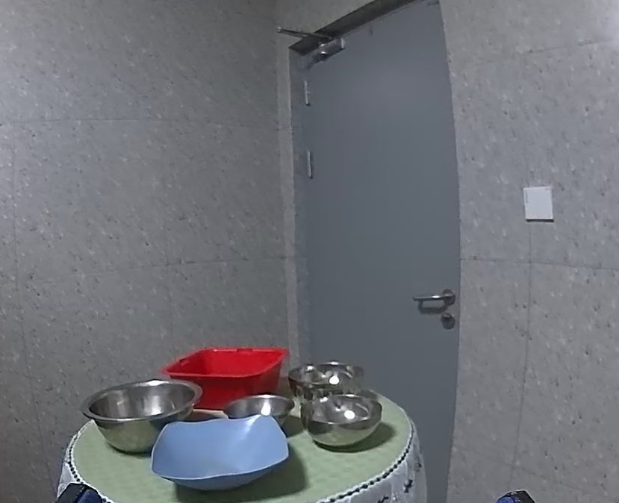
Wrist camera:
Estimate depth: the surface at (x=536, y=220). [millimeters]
1117 mm
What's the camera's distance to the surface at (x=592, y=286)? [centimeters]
98.6 cm
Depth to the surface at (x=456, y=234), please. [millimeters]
1382 mm
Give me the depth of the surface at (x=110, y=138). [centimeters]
161.7 cm
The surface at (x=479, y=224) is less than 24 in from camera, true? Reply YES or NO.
NO
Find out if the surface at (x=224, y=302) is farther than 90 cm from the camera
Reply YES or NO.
YES
